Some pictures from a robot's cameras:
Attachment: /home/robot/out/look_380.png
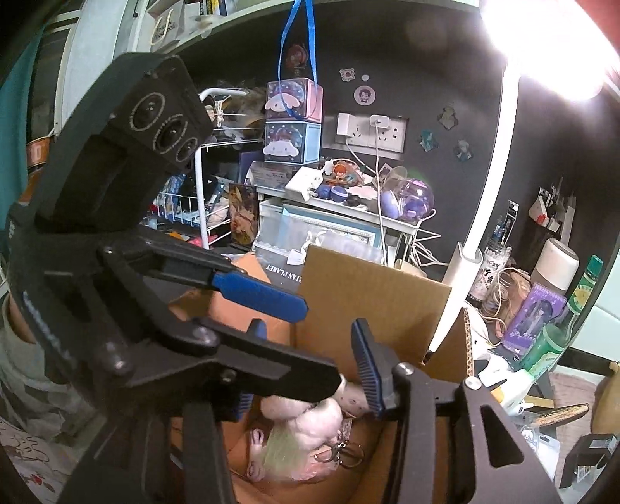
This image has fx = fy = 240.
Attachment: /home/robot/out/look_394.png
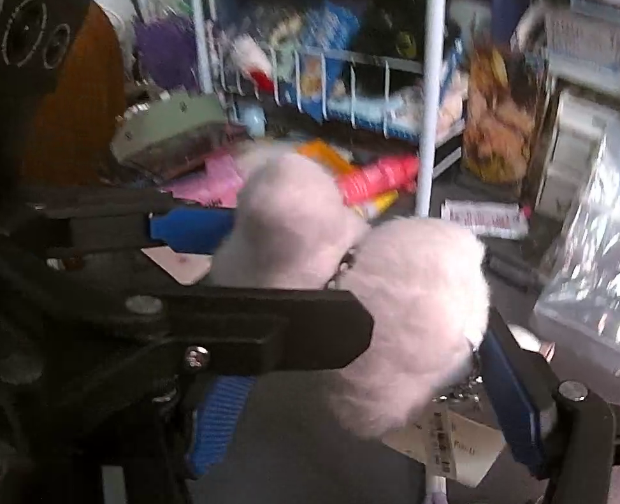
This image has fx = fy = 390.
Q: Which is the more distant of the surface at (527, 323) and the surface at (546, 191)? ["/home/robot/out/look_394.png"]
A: surface at (546, 191)
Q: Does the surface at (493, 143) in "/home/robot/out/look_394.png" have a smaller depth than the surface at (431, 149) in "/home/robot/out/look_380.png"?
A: Yes.
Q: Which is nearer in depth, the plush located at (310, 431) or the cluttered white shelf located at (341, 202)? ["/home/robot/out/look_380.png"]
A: plush
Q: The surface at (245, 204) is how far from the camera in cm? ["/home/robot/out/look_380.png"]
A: 49.9
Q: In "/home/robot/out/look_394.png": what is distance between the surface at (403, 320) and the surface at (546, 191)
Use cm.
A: 32.3
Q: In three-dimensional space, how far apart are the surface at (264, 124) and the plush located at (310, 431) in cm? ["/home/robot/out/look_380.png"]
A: 60.2
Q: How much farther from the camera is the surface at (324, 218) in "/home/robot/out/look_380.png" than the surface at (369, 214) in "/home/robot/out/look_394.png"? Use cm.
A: 5.6
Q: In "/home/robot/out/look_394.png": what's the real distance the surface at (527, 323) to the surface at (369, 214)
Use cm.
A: 16.8
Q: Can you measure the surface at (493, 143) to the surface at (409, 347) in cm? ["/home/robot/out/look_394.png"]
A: 33.2
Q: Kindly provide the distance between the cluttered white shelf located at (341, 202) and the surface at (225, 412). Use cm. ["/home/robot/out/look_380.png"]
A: 38.6
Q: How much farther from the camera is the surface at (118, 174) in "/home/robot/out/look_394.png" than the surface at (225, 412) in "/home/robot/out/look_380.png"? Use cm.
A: 33.1
